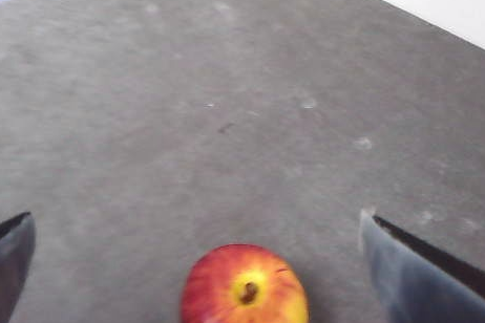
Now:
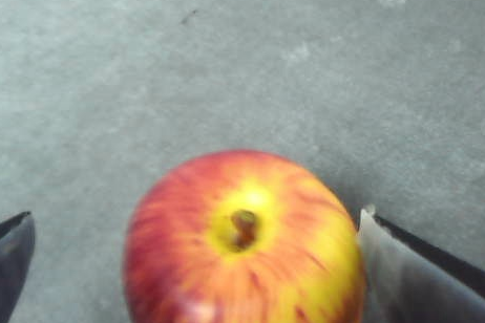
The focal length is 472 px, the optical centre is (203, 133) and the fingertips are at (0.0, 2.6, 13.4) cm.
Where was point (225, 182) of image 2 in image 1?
[244, 264]
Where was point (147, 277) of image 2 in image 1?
[196, 309]
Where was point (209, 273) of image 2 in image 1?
[229, 313]
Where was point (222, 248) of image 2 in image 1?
[237, 300]
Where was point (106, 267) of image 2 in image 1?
[154, 295]
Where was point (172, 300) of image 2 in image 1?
out of view
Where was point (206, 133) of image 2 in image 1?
[226, 217]
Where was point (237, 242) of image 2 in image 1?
[245, 299]
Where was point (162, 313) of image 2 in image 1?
out of view
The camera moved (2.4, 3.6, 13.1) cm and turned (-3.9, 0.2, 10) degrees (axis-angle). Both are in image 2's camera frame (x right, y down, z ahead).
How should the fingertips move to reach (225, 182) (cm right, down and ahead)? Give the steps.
Match in image 1: (244, 264)
Lens distortion: small
Corrected for the turn = (244, 264) rotated by (3.9, -0.2, -10) degrees = (261, 221)
Disparity in y = 221 - 182 = 39 px
Pixels from centre = 221 - 133 = 88 px
Depth = (focal length * move down - pixels from centre * move ahead) / disparity = (472 * 3.6 - 88 * 13.1) / 39 = (1699.2 - 1152.8) / 39 = 546.4 / 39 = 14.0 cm
Right of the camera = (x - centre x) * depth / focal length = (225 - 203) * 14.0 / 472 = 0.7 cm
Down from the camera = (y - centre y) * depth / focal length = (182 - 133) * 14.0 / 472 = 1.5 cm
From the fingertips = (right, down, depth) - fingertips = (0.7, 1.5, 14.0) - (0.0, 2.6, 13.4) = (0.7, -1.1, 0.6) cm
Between the fingers? maybe
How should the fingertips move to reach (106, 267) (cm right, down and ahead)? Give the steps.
Match in image 1: (154, 295)
Lens distortion: small
Corrected for the turn = (154, 295) rotated by (3.9, -0.2, -10) degrees = (179, 266)
Disparity in x = 179 - 106 = 73 px
Pixels from centre = 179 - 203 = -24 px
Depth = (focal length * move right - pixels from centre * move ahead) / disparity = (472 * 2.4 - (-24) * 13.1) / 73 = (1132.8 - (-314.4)) / 73 = 1447.2 / 73 = 19.8 cm
Right of the camera = (x - centre x) * depth / focal length = (106 - 203) * 19.8 / 472 = -4.1 cm
Down from the camera = (y - centre y) * depth / focal length = (267 - 133) * 19.8 / 472 = 5.6 cm
From the fingertips = (right, down, depth) - fingertips = (-4.1, 5.6, 19.8) - (0.0, 2.6, 13.4) = (-4.1, 3.0, 6.4) cm
Between the fingers? no
